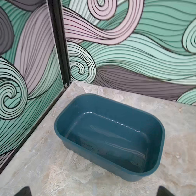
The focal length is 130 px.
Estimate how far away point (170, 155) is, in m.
0.321
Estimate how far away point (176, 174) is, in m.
0.293
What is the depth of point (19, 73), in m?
0.347
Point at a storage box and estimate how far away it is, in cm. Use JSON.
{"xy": [110, 136], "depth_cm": 36.0}
